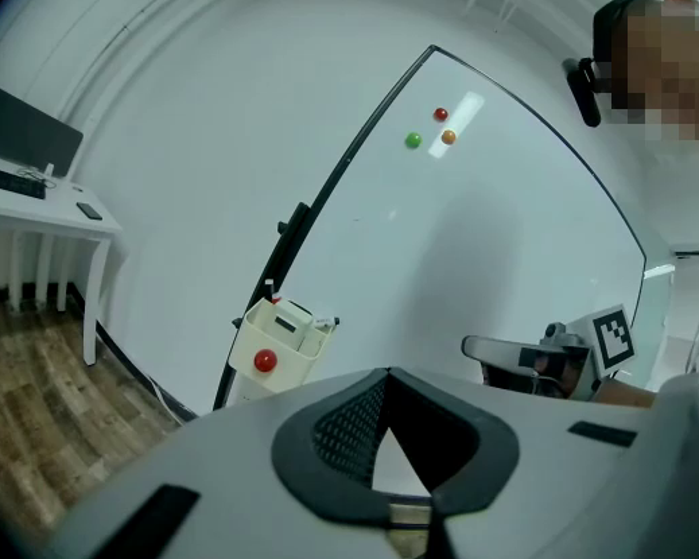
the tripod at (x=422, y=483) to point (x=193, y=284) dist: Not in the image
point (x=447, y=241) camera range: 14.0 inches
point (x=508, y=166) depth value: 13.2 inches
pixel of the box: (x=280, y=344)
